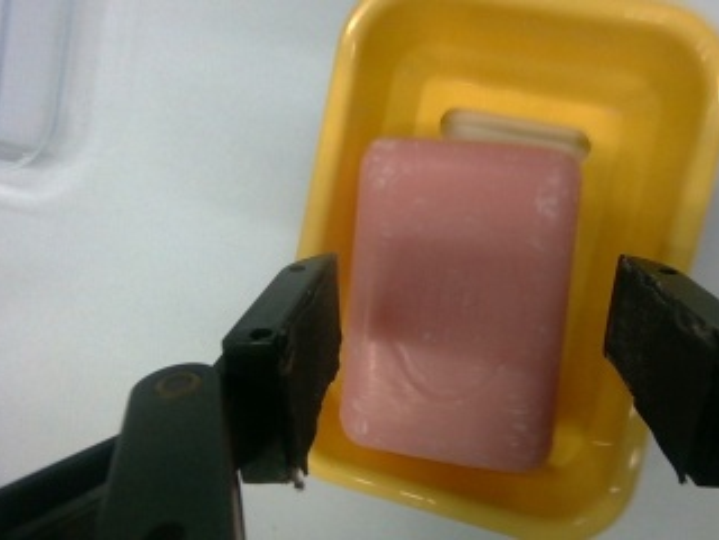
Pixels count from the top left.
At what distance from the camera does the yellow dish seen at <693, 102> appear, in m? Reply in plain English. Looking through the camera, the yellow dish seen at <693, 102> is about 0.109 meters away.
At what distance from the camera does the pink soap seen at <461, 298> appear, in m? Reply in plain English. Looking through the camera, the pink soap seen at <461, 298> is about 0.094 meters away.
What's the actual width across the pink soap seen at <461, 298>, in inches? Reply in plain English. The width across the pink soap seen at <461, 298> works out to 1.7 inches.
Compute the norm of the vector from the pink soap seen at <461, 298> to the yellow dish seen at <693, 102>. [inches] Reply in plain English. The actual distance between the pink soap seen at <461, 298> and the yellow dish seen at <693, 102> is close to 2.7 inches.
